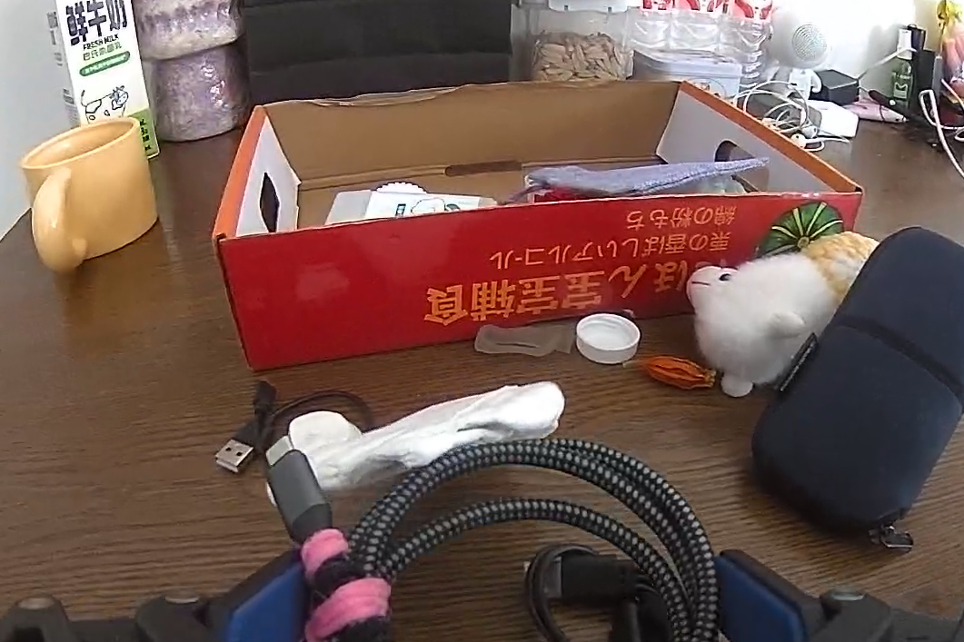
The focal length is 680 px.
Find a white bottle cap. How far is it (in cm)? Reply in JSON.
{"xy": [606, 337], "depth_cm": 31.7}
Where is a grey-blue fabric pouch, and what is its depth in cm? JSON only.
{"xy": [650, 173], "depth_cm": 35.6}
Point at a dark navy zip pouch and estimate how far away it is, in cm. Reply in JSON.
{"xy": [886, 378], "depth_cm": 23.6}
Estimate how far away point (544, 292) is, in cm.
31.7
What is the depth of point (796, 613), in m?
0.105
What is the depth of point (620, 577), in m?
0.207
